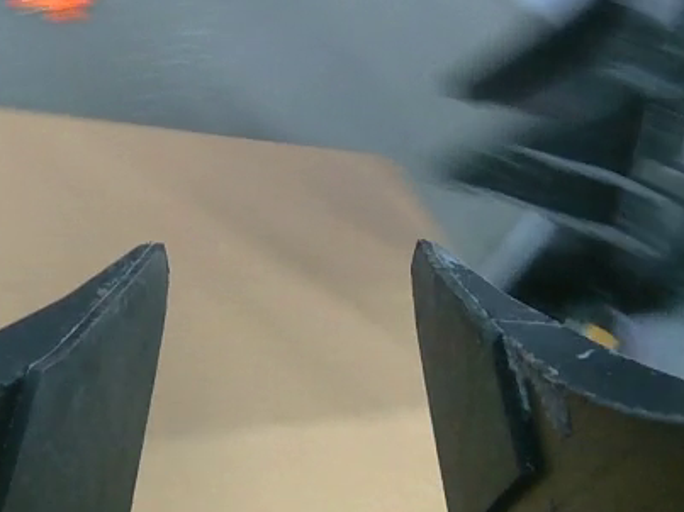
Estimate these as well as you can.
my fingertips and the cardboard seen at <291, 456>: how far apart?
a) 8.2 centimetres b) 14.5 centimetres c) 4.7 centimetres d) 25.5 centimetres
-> b
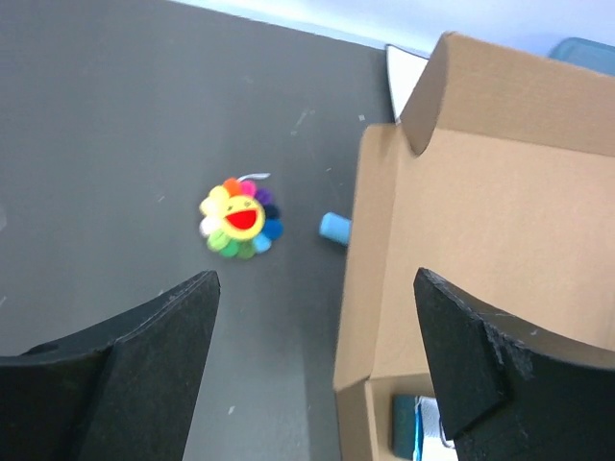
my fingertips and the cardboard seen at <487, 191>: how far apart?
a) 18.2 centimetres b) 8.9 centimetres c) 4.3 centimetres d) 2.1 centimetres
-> a
